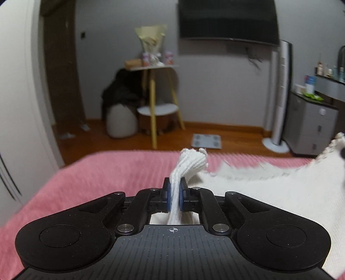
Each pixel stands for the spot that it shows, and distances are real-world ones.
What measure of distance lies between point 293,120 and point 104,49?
6.977 feet

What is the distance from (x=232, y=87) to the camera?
146.7 cm

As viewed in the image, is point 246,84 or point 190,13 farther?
point 246,84

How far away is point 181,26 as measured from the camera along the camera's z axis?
1.215 meters

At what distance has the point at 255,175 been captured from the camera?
288mm

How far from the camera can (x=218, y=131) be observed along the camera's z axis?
1.648m

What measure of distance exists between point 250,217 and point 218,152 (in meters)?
1.290

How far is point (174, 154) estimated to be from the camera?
39.0 cm

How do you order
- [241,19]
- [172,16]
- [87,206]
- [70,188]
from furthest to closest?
[172,16]
[241,19]
[70,188]
[87,206]

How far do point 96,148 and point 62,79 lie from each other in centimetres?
136.4

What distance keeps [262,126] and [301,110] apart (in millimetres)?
562

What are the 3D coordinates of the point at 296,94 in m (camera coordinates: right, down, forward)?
(1.079, -0.421, 1.063)

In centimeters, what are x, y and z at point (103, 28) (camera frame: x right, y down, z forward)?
(-82.5, -134.7, 142.0)

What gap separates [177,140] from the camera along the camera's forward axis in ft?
5.047

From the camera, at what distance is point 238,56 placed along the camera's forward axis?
1303 millimetres

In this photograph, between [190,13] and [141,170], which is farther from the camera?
[190,13]

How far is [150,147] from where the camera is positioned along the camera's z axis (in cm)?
144.1

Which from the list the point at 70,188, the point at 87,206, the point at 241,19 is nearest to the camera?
the point at 87,206

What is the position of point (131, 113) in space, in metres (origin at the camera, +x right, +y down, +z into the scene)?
(-0.403, -0.286, 1.513)

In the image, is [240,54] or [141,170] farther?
[240,54]

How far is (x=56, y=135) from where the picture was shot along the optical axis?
184.8 cm

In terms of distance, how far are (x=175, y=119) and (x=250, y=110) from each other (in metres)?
0.818

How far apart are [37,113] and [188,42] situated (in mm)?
1442
